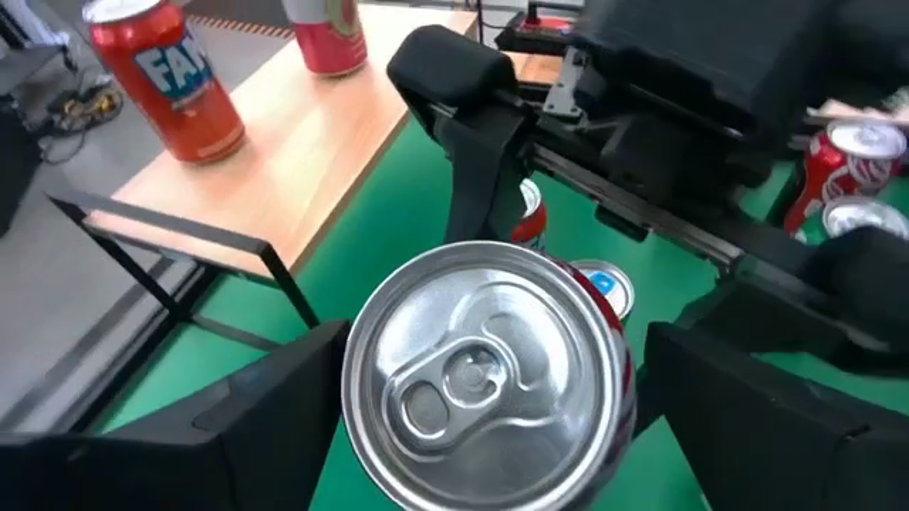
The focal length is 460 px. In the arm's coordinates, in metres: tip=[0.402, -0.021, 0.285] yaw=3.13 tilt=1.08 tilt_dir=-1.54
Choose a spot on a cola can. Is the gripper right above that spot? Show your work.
Cola can: pixel (854, 155)
Spot straight below the gripper: (501, 340)
Gap right in the image ~ 0.302 m
Gap up in the image ~ 0.255 m
Image right, in the arm's axes = (cos(yaw), sin(yaw)) = (cos(3.13), sin(3.13)) = (-1.000, 0.012)
Image up, in the arm's axes = (-sin(yaw), cos(yaw)) = (-0.012, -1.000)
Move = gap right * image right + gap up * image up = 0.302 * (-1.000, 0.012) + 0.255 * (-0.012, -1.000) = (-0.305, -0.251) m
New position = tip + move = (0.402, -0.021) + (-0.305, -0.251) = (0.097, -0.272) m
Length of the move = sqrt((-0.305)**2 + (-0.251)**2) = 0.395 m
Lined up (within 0.02 m)? 0.395 >= 0.02, so no
